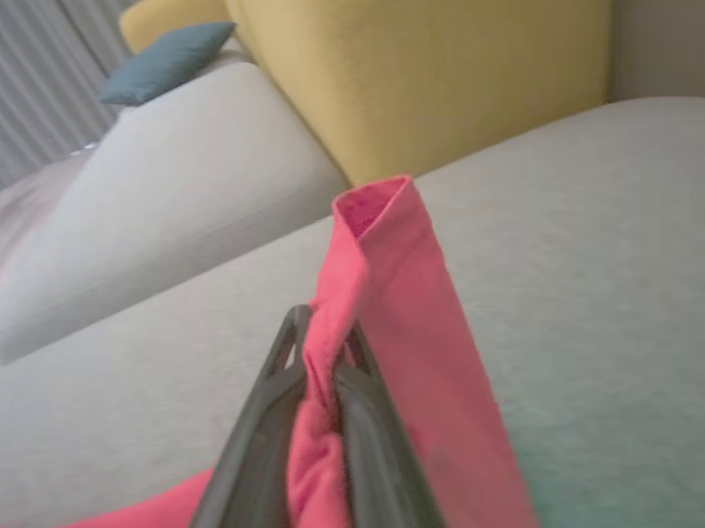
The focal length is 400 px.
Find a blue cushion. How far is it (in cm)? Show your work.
Position in the image: (174, 58)
Endpoints: (113, 104), (223, 22)
Span in the image = sqrt((223 - 113)^2 + (104 - 22)^2) = 137 px
Real span: about 51.0 cm
Distance = focal length * real span / span in the image = 400 * 51.0 / 137 = 148.9 cm
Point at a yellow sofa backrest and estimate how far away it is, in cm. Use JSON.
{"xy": [425, 54], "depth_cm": 38.5}
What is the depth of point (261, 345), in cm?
25.1
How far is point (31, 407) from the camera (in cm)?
29.8
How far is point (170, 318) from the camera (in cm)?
32.3
